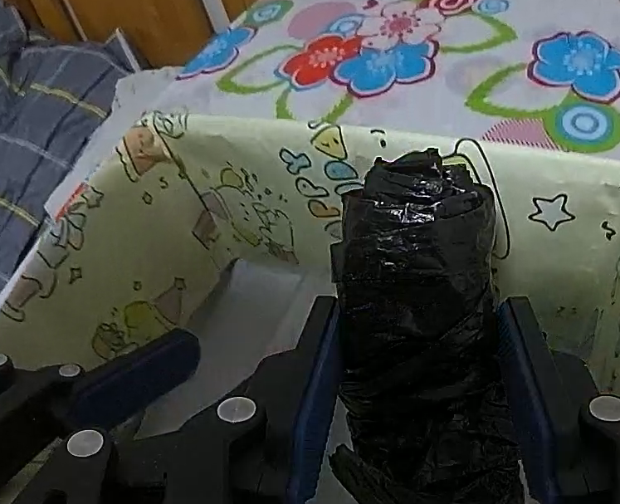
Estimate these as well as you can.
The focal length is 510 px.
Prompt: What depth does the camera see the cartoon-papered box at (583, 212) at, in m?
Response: 0.130 metres

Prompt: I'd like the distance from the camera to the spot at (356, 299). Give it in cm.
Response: 11.2 centimetres

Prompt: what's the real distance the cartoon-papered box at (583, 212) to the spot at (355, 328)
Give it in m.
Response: 0.074 metres

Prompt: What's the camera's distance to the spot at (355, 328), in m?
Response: 0.113 metres

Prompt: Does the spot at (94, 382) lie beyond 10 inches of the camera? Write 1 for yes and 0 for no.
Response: 0

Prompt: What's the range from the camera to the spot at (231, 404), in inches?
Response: 3.3 inches

